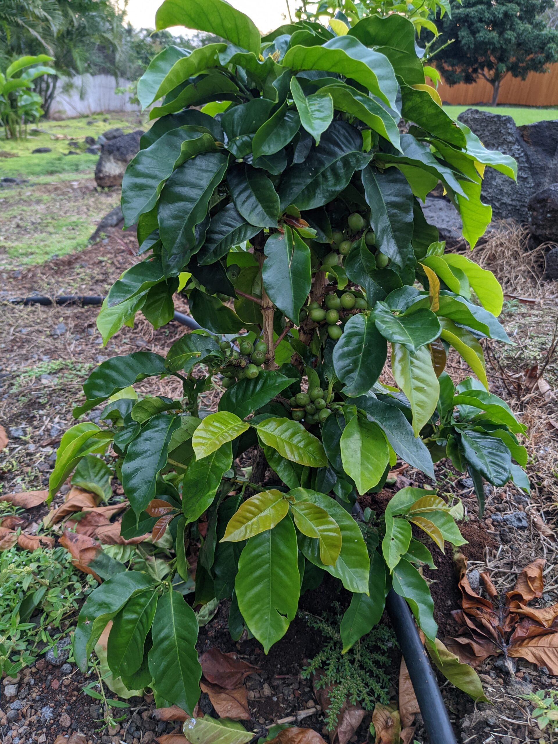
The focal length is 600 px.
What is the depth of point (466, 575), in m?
0.91
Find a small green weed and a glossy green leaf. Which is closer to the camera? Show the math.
Small green weed: at (350, 664), depth ~ 79.2 cm
Glossy green leaf: at (268, 582), depth ~ 63.7 cm
Depths: 63.7 < 79.2
Answer: glossy green leaf
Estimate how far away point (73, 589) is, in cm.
94.6
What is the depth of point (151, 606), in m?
0.68
